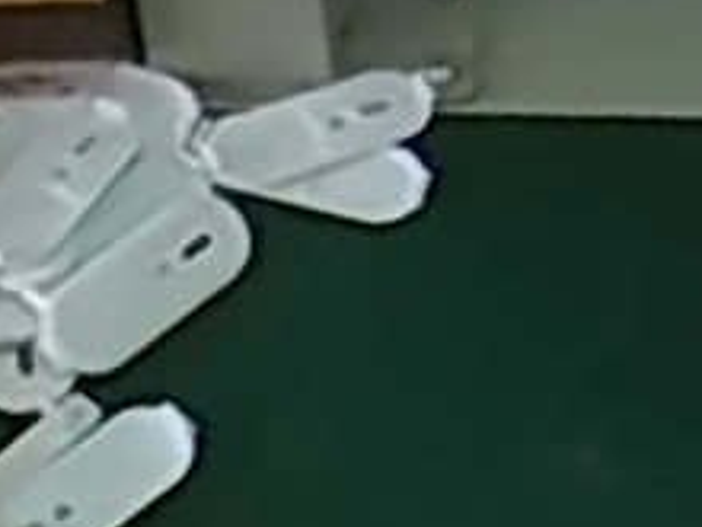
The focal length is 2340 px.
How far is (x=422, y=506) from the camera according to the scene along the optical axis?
1.498 ft

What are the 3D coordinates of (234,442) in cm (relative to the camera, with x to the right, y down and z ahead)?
(-2.3, 3.5, 46.2)

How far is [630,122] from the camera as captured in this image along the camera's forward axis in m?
0.498

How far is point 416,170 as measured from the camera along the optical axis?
1.618 ft

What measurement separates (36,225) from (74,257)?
12mm

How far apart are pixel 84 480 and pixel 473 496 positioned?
0.075m

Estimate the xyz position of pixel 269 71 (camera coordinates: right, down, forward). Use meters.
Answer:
(-0.017, -0.040, 0.502)

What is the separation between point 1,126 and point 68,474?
82mm

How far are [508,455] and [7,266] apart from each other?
106 mm

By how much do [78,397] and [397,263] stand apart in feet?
0.228

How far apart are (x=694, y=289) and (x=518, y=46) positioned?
7.0cm

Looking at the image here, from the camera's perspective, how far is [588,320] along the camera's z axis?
475 mm

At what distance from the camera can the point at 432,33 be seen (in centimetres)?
51.3

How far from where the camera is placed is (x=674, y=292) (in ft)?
1.561

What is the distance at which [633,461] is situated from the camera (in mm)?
460

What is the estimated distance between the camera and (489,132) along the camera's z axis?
1.631 feet

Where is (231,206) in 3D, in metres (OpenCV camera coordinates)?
(-0.024, -0.012, 0.489)

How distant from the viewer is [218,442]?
0.462 meters
